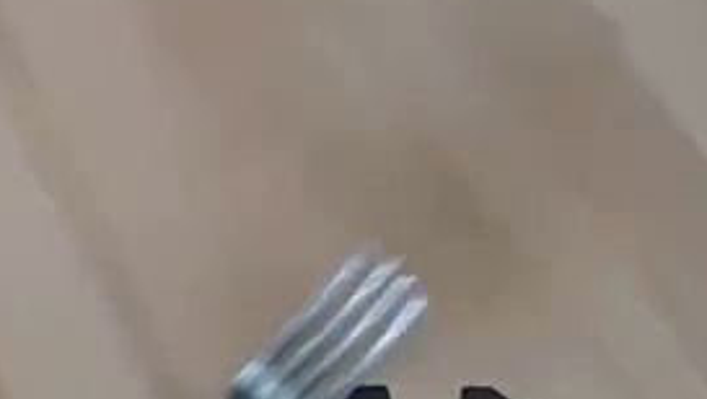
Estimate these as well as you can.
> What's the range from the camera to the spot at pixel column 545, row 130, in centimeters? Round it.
It's roughly 28 centimeters from the lens.
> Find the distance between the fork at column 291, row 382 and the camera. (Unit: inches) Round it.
Estimated at 10 inches.
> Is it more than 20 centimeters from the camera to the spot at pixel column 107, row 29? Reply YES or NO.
YES
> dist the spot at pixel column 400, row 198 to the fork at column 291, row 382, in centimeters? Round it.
Looks like 7 centimeters.
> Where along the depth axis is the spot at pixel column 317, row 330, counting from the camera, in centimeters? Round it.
Estimated at 25 centimeters.
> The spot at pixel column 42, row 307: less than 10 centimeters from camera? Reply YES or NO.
NO
